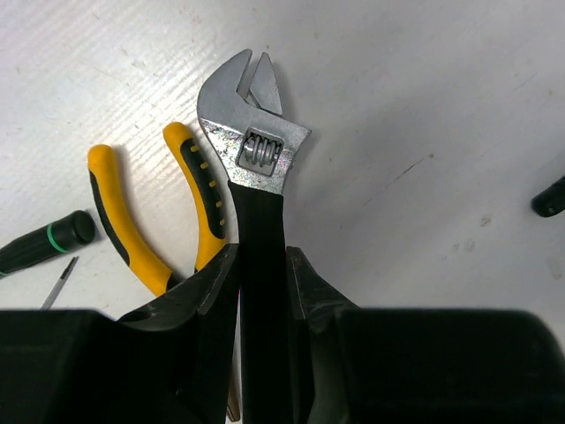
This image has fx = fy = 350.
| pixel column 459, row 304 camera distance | 19.5 cm |
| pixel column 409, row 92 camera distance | 17.1 cm |
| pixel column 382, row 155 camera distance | 17.7 cm |
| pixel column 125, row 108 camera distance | 16.8 cm |
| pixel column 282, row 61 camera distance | 16.6 cm |
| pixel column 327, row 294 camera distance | 9.1 cm |
